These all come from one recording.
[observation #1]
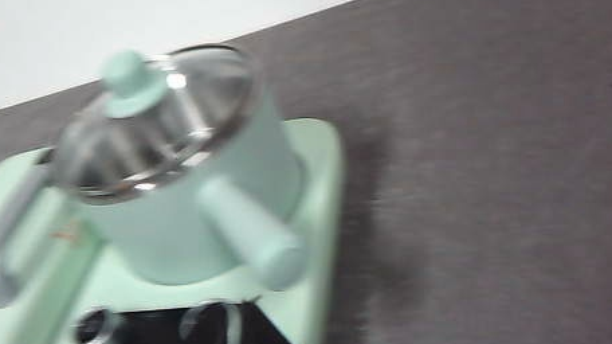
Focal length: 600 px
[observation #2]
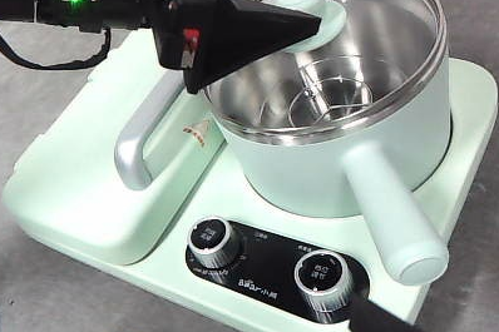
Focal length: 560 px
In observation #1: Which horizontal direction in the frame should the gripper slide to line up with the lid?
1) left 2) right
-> 1
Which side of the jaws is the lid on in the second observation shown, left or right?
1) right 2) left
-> 1
